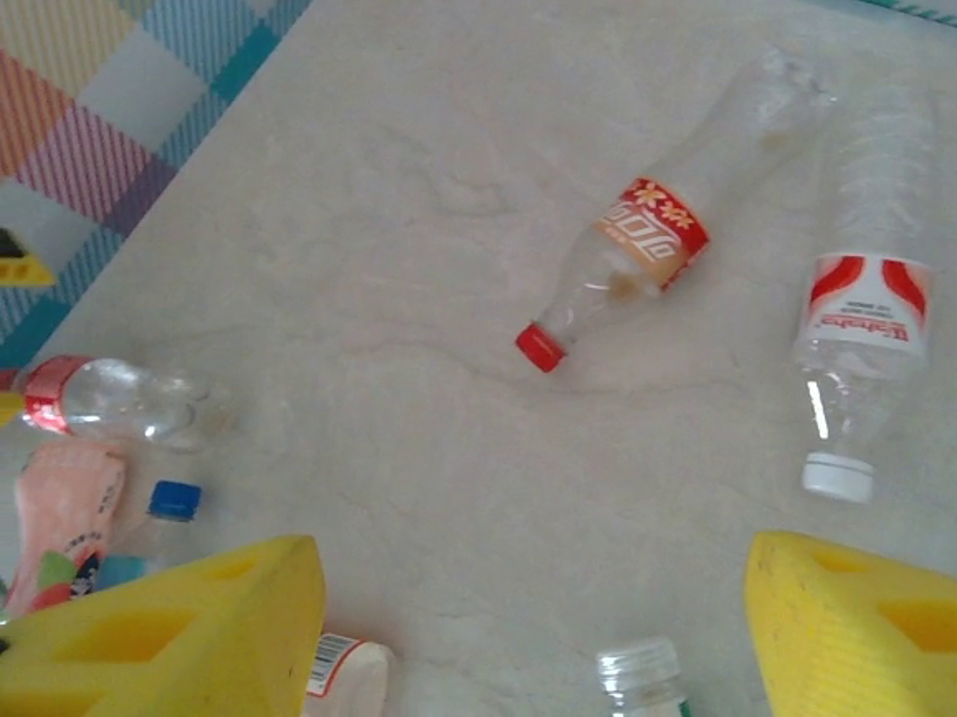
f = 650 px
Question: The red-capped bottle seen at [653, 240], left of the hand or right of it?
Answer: Right.

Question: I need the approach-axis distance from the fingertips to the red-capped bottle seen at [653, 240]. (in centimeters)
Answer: 28.8 cm.

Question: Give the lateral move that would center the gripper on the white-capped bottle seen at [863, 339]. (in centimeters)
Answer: Right: 16.6 cm.

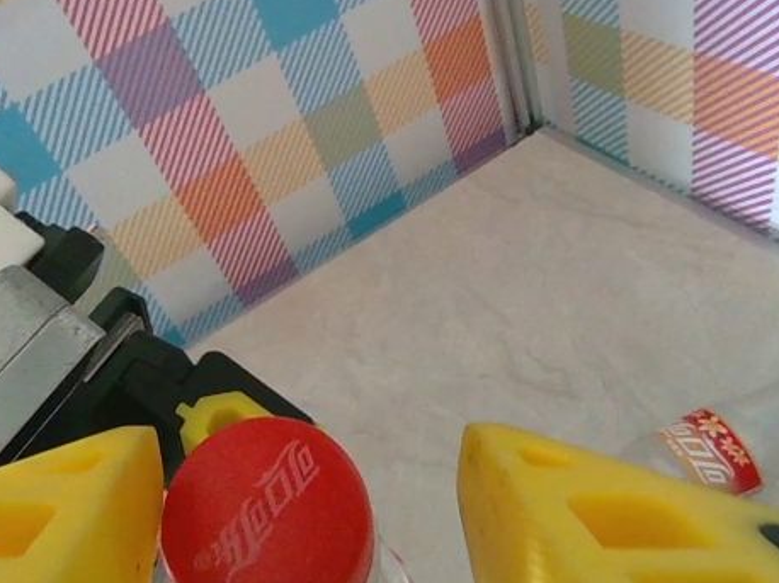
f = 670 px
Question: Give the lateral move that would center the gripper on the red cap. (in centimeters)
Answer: Left: 0.6 cm.

